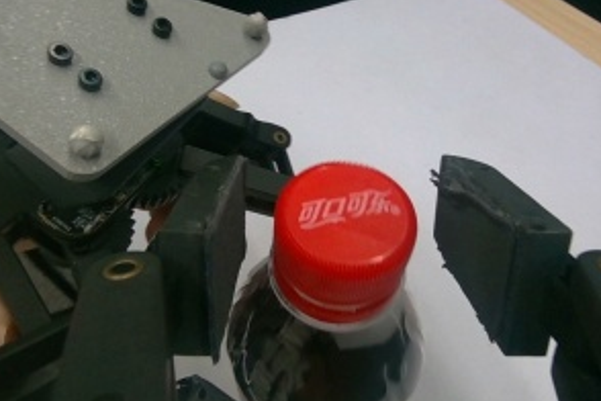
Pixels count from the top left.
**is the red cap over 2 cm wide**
yes

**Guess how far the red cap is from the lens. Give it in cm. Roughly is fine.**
10

